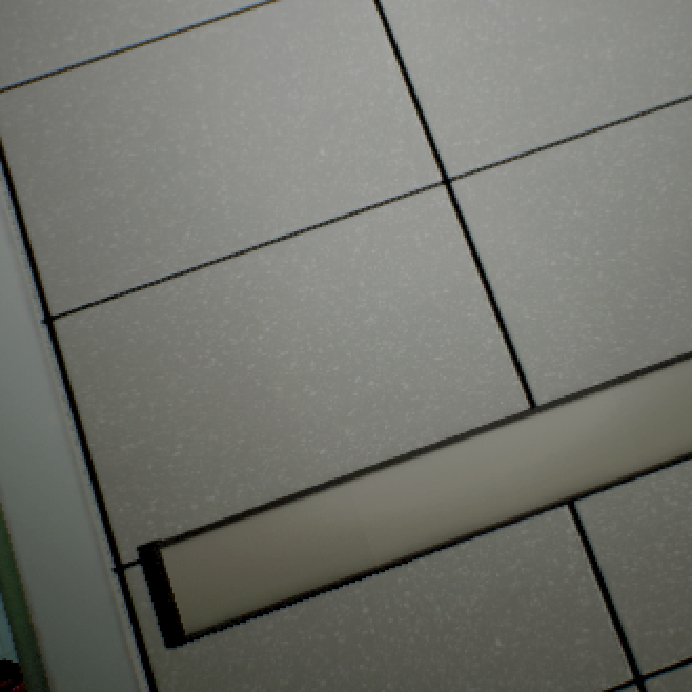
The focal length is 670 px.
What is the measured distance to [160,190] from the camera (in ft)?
4.47

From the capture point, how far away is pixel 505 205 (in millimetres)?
1306

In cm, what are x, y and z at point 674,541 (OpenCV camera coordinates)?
(60, 35, 117)

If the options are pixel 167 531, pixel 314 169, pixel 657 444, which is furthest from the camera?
pixel 314 169

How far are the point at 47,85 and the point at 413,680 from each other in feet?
4.44

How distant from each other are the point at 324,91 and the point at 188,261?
1.44 feet

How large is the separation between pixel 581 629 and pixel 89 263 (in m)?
1.15

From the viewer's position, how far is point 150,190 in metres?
1.36

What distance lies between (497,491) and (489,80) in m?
0.81

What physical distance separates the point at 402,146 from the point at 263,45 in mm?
357

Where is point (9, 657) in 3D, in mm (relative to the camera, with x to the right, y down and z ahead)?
(-2029, 1896, 4147)

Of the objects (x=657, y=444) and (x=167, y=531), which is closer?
(x=657, y=444)

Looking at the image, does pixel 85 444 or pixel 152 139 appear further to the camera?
pixel 152 139

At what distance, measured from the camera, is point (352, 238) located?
132 cm

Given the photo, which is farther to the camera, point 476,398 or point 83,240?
point 83,240

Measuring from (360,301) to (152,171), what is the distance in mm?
492

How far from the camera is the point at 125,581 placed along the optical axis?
4.05 ft

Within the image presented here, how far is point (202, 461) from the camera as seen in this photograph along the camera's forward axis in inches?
49.7

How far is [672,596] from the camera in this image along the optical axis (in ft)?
3.80

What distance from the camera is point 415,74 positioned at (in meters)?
1.37

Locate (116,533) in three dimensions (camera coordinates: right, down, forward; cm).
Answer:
(-42, 35, 125)

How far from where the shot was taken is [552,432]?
118 centimetres

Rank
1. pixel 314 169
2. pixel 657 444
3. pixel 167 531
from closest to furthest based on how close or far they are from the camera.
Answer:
pixel 657 444
pixel 167 531
pixel 314 169
